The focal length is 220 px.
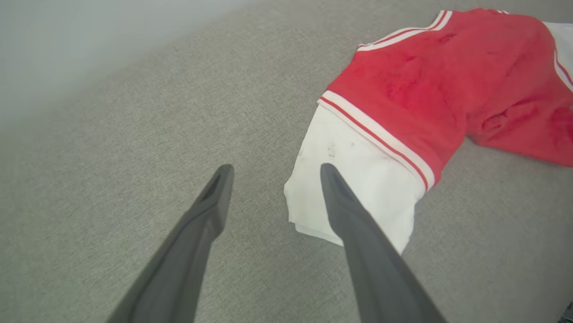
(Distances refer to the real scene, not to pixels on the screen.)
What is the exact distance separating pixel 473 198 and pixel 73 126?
42.5cm

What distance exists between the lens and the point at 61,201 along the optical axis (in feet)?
0.658

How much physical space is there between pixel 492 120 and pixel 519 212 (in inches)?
3.84

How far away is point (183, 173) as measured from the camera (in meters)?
0.206

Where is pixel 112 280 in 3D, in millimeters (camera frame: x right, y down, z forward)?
(-141, 104, 175)

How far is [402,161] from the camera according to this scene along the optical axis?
0.187m

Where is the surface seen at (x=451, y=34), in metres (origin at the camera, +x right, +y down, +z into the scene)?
(0.191, -0.137, 0.237)

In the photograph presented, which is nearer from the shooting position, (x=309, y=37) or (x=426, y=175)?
(x=426, y=175)

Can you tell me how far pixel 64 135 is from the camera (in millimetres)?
231

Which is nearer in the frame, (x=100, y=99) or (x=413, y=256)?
(x=413, y=256)

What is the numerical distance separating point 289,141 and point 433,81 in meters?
0.150

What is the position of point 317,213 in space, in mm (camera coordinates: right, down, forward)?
(30, 51, 190)

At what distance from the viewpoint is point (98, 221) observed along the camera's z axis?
0.192 meters

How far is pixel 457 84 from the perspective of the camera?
19.2 cm

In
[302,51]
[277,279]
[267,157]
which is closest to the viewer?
[277,279]

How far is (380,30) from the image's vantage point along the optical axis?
27.2cm

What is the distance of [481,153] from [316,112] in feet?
0.576

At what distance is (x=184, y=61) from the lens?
0.868 ft

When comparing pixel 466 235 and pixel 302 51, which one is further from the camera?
pixel 302 51

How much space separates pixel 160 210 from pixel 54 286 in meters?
0.107

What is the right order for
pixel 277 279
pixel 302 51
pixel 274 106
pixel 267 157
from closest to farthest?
pixel 277 279
pixel 267 157
pixel 274 106
pixel 302 51

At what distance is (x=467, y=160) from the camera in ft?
0.698

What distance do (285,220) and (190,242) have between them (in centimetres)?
12.9
